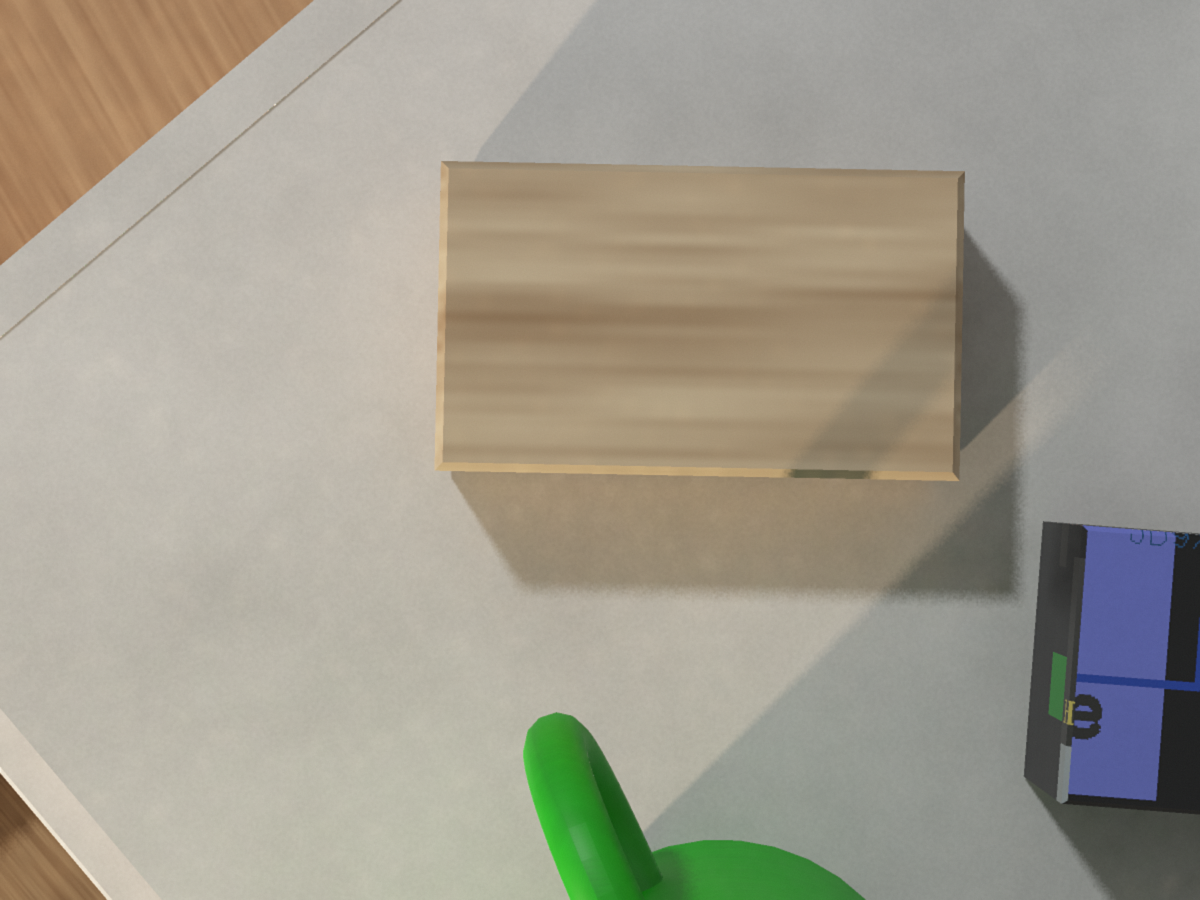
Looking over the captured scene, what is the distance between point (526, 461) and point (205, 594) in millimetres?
72

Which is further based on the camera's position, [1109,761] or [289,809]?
[289,809]

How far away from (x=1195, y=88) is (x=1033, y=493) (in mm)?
82

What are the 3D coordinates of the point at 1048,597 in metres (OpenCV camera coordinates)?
(0.082, 0.027, 0.365)

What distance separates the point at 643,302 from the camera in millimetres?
347

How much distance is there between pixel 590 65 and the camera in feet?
1.236

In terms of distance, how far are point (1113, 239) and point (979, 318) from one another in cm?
2.9

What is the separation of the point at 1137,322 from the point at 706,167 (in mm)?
90

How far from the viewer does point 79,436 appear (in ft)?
1.234

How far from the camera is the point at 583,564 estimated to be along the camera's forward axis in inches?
14.79

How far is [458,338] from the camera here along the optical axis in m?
0.347

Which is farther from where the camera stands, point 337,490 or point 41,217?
point 41,217

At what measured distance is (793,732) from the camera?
14.78 inches

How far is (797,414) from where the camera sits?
13.65 inches

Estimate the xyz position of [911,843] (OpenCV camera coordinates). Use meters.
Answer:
(0.058, 0.073, 0.375)

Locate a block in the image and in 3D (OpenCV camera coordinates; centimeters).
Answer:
[699,320], at (1.7, -2.2, 34.7)

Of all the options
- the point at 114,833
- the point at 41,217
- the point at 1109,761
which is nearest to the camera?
the point at 1109,761

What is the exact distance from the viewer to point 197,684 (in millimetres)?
376
